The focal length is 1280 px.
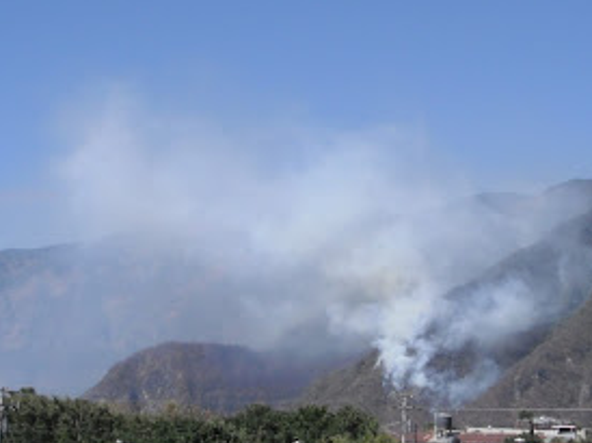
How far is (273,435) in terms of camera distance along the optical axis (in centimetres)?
7237

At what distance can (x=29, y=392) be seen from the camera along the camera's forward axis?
72493 millimetres

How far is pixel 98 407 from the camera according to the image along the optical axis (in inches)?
2982

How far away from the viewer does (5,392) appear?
66864 millimetres

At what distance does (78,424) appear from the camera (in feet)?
230

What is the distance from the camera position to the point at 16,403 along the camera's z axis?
70690 millimetres

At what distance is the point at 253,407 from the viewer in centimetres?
7771

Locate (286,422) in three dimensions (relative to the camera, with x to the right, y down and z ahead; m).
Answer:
(-0.56, 11.88, 75.92)

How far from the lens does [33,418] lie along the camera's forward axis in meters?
69.9

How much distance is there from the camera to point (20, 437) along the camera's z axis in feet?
225
